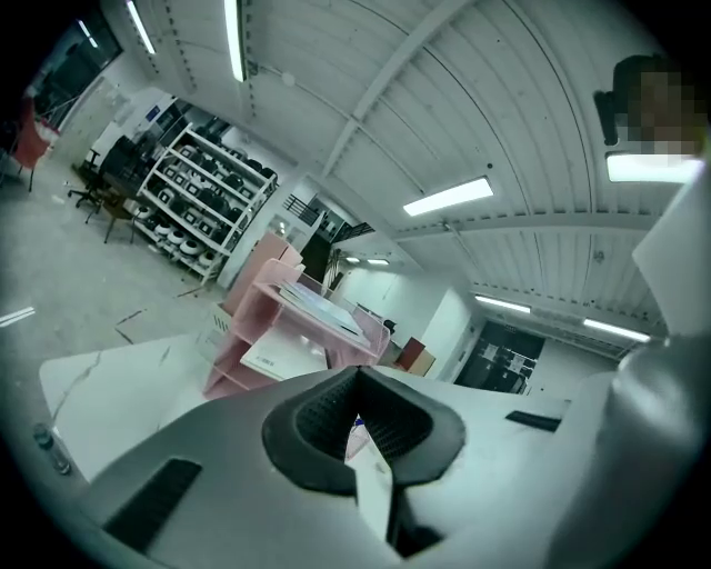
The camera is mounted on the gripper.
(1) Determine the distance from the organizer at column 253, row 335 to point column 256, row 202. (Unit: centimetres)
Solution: 284.4 centimetres.
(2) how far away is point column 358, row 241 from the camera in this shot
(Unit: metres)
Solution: 5.101 metres.
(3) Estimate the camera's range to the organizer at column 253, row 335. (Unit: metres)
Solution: 0.260 metres.
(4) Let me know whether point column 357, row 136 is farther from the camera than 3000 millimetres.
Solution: No.
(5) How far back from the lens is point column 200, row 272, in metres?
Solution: 1.951 metres.
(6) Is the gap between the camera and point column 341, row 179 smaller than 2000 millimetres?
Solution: No.
